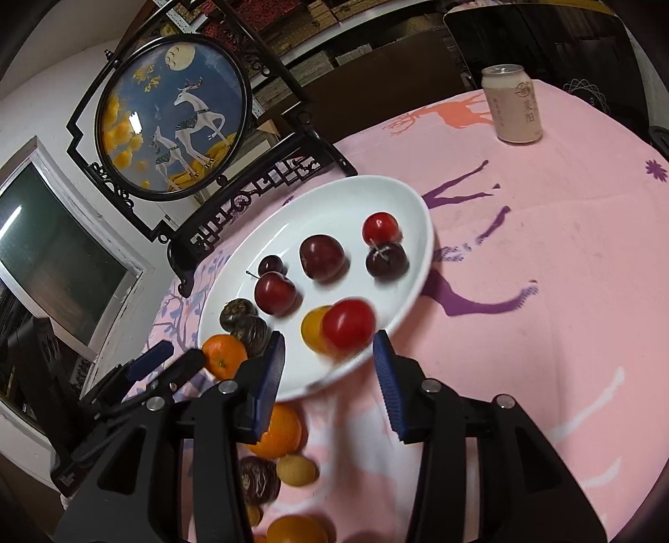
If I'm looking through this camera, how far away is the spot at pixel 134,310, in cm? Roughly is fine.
101 centimetres.
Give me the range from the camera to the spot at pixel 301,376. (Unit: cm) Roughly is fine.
18 centimetres.
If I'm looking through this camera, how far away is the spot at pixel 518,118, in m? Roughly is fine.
0.18 metres.
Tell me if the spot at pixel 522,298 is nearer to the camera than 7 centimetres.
No.
